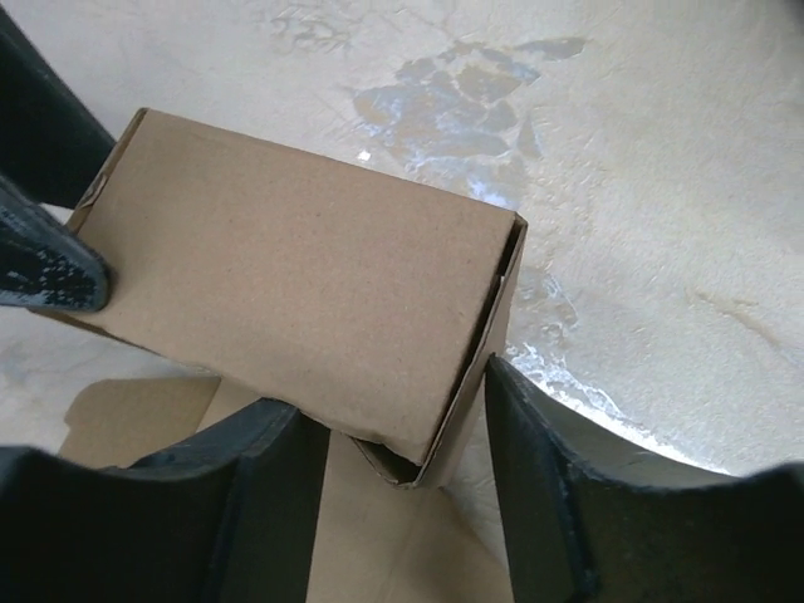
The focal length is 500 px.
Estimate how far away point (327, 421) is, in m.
0.102
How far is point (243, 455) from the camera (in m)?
0.075
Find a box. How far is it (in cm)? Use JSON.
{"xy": [344, 289], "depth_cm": 10.7}
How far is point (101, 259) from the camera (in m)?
0.115
